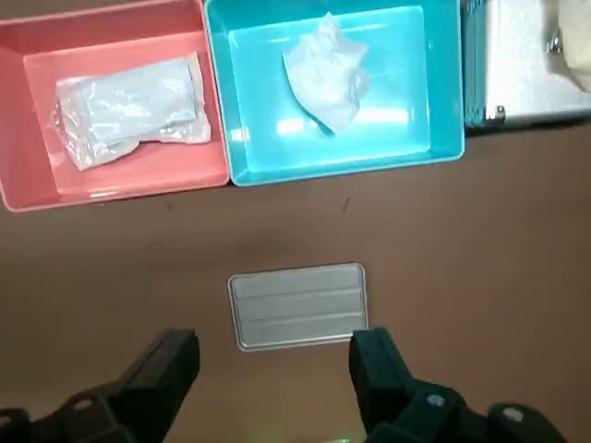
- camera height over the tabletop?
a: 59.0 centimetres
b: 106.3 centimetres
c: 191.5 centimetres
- a: 59.0 centimetres
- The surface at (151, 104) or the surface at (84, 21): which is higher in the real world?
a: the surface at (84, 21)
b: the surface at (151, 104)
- a: the surface at (84, 21)
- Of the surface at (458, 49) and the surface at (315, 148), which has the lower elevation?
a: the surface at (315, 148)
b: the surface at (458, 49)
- a: the surface at (315, 148)
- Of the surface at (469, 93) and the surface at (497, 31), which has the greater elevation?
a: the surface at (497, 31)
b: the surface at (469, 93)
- a: the surface at (497, 31)
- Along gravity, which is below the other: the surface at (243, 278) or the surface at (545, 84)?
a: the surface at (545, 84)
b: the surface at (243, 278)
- b: the surface at (243, 278)
